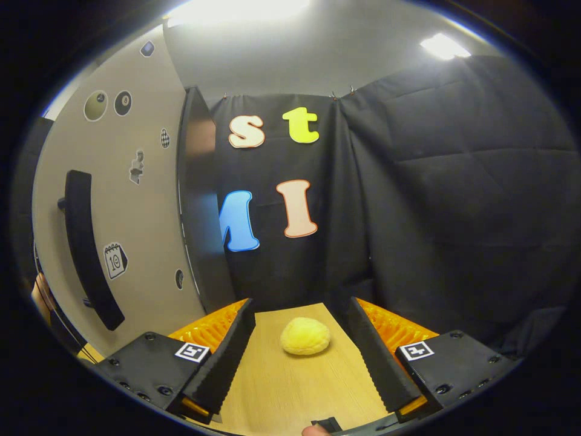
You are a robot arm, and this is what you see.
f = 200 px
Input: Would you say pixel (x=340, y=348) or pixel (x=391, y=208) is farther from the camera?
(1) pixel (x=340, y=348)
(2) pixel (x=391, y=208)
Output: (2)
Input: Can you tell how far pixel (x=256, y=195) is from the camera?
(1) 41cm
(2) 87cm
(3) 19cm
Output: (2)
Input: Along the viewing direction, how far away is pixel (x=327, y=353)?
(1) 44cm
(2) 67cm
Output: (1)
Input: Work out how far pixel (x=340, y=348) is from pixel (x=391, y=208).
(1) 66cm
(2) 32cm
Output: (1)
Input: If I'm looking through this camera, how far away is pixel (x=296, y=245)?
(1) 89cm
(2) 132cm
Output: (1)
Input: Less than 40cm from the camera: is that where pixel (x=344, y=283) is?
(1) No
(2) Yes
Output: (1)
Input: Need depth of pixel (x=205, y=89) from the camera.
(1) 214cm
(2) 134cm
(3) 84cm
Output: (3)
